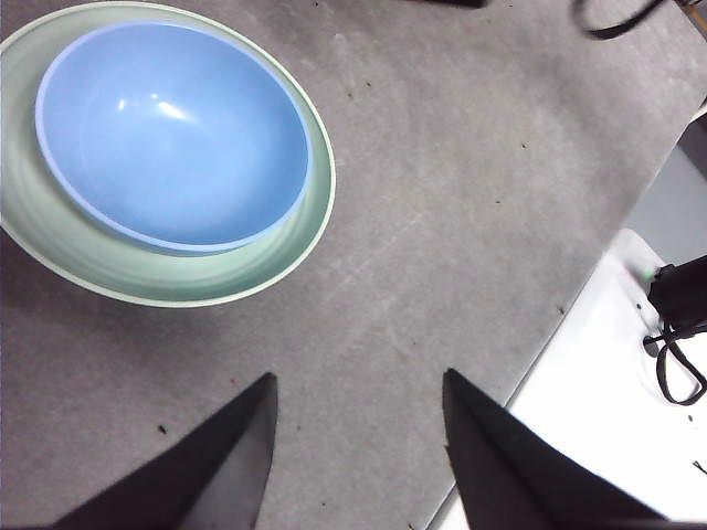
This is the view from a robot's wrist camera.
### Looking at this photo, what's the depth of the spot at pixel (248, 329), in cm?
I'd say 30.8 centimeters.

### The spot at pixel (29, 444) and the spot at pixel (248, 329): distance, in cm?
That's roughly 12.1 centimeters.

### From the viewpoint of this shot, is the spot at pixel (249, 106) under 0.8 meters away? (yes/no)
Yes.

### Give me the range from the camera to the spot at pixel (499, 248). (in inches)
16.7 inches, roughly.

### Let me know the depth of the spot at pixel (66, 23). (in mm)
It's roughly 313 millimeters from the lens.

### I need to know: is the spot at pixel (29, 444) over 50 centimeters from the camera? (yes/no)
No.

